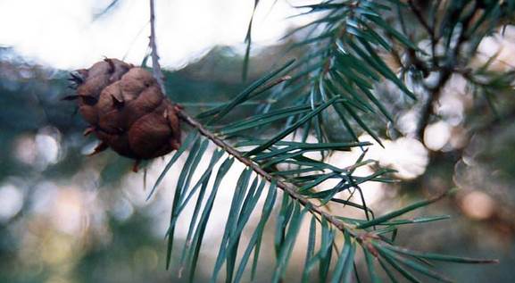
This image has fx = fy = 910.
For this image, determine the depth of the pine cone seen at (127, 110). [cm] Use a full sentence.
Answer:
The range from the camera to the pine cone seen at (127, 110) is 33.0 cm.
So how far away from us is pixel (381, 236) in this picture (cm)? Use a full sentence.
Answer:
The distance from the camera to pixel (381, 236) is 28.4 cm.
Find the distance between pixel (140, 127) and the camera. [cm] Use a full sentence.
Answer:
The estimated depth of pixel (140, 127) from the camera is 32.8 cm.
